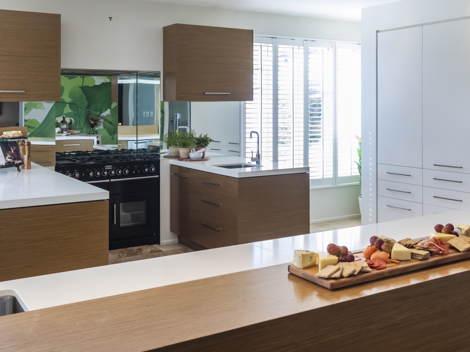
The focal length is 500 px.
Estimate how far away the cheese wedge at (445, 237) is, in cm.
185.5
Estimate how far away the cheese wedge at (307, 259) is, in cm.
159.9
